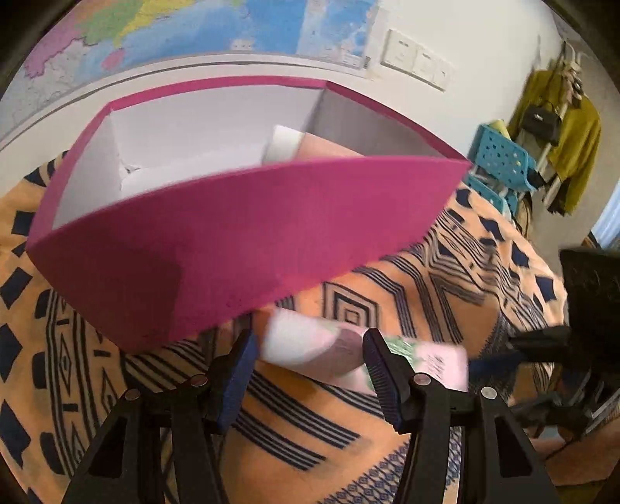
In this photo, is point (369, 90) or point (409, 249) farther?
point (369, 90)

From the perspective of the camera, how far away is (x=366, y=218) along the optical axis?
137mm

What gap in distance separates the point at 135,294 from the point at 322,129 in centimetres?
33.2

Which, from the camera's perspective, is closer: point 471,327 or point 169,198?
point 169,198

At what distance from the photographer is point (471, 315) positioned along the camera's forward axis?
18.7 cm

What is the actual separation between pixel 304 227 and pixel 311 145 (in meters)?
0.09

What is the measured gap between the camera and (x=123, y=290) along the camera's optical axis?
7.6 centimetres

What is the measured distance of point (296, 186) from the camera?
88mm

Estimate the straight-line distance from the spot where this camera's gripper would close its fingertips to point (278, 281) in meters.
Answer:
0.04

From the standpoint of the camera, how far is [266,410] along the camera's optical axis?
0.388ft

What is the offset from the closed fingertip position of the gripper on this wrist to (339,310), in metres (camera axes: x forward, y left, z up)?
(0.039, -0.021, 0.008)

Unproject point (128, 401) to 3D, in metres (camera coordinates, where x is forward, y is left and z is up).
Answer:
(0.056, 0.064, -0.045)

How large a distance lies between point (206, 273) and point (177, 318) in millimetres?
37

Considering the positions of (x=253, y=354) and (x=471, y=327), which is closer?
(x=253, y=354)

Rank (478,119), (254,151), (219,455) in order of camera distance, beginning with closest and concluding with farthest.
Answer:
(219,455)
(254,151)
(478,119)

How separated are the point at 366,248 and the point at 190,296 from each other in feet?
0.41

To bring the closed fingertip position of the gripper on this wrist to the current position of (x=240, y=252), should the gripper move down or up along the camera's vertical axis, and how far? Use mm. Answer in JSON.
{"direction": "up", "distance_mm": 44}

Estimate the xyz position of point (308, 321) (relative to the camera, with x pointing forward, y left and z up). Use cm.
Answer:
(13.2, 0.1, -2.7)

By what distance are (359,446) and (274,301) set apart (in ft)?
0.36

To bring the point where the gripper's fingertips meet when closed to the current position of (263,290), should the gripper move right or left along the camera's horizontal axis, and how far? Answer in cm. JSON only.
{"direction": "left", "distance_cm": 2.8}

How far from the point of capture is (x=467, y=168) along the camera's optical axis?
16.3cm

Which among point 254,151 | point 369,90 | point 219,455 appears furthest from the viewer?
point 369,90

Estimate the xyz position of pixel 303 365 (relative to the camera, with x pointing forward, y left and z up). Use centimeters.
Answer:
(12.5, 0.4, -5.1)

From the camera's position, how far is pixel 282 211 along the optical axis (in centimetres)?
9.6

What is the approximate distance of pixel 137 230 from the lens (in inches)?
2.45

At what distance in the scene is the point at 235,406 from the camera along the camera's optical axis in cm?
7.7

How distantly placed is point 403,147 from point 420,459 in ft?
0.86
